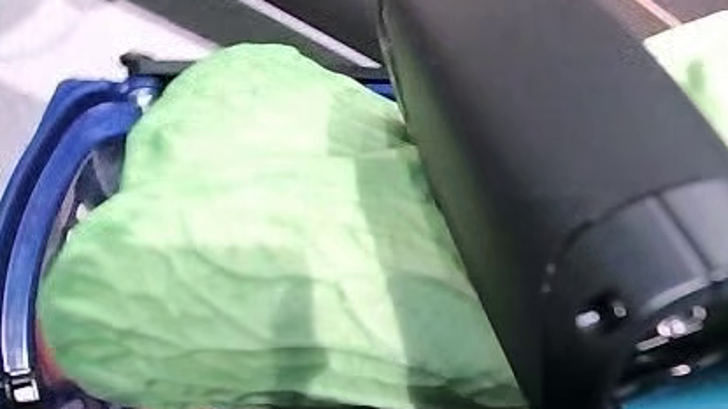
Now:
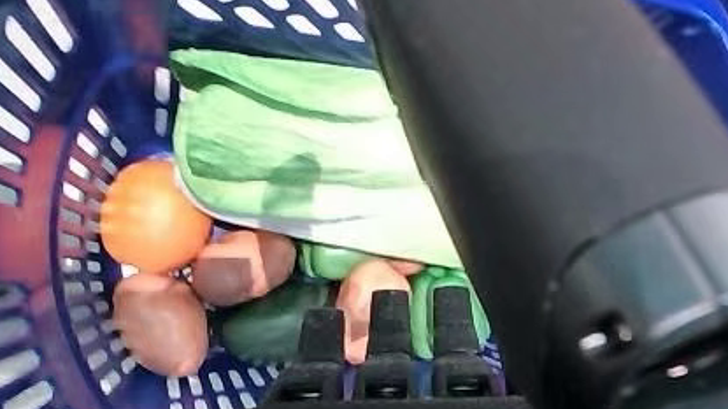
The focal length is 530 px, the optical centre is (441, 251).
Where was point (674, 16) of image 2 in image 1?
hidden
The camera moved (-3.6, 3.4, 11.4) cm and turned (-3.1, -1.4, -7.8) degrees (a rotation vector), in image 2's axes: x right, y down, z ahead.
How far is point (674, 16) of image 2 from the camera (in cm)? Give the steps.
Same point in image 1: hidden, so can't triangulate
Depth: about 34.2 cm
